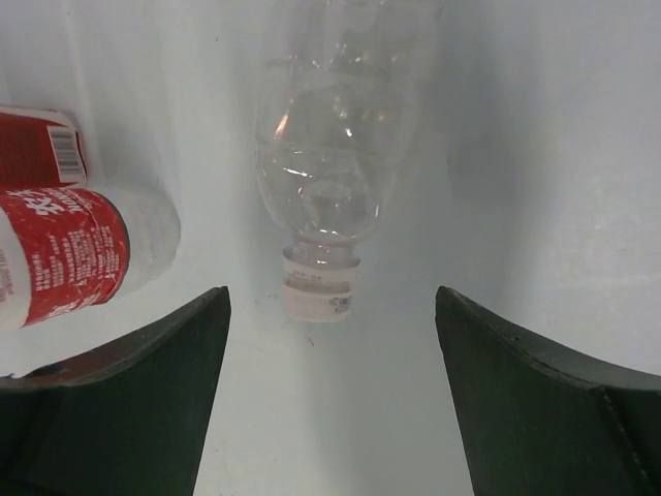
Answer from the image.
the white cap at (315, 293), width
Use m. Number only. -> 0.028
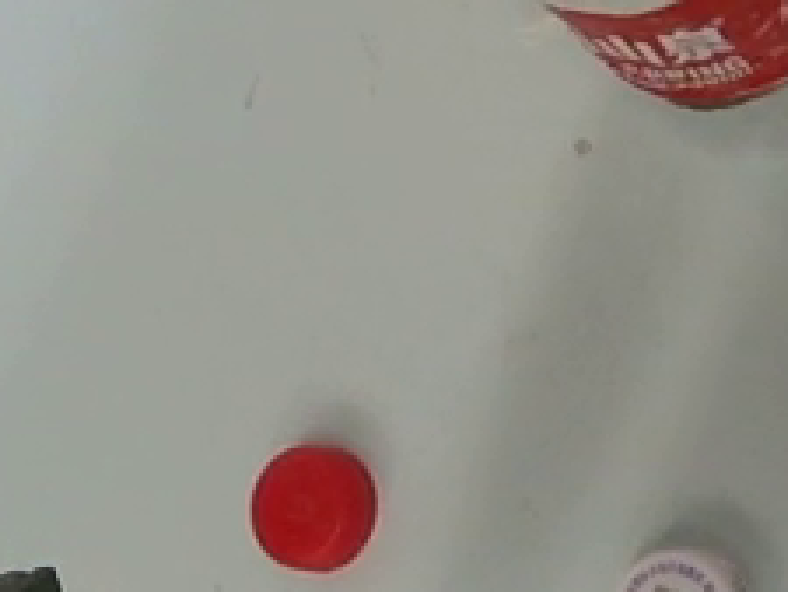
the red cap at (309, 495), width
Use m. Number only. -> 0.032
